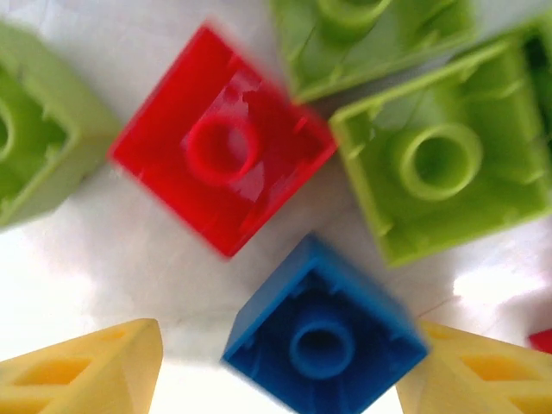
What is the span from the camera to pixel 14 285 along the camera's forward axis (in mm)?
102

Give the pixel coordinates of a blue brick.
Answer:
(323,336)

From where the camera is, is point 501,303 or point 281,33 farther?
point 501,303

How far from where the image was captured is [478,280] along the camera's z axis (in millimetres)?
88

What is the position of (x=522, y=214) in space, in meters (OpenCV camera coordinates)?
(0.046, 0.001, 0.062)

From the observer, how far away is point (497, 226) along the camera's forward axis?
0.203 feet

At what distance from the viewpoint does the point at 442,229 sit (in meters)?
0.068

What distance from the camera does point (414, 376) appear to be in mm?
78

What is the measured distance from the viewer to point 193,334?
10.0cm

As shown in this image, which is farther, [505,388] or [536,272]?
[536,272]

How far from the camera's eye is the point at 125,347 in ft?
0.238

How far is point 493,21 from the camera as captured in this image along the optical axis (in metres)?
0.074

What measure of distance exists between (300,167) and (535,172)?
0.041m

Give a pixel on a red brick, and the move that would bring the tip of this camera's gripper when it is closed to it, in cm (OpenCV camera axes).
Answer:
(222, 142), offset (-1.1, -4.9, -2.1)

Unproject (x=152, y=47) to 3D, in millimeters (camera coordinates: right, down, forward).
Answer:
(-29, -39, 82)

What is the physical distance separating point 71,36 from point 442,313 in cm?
12.0

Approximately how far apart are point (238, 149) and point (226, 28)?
3.0 centimetres
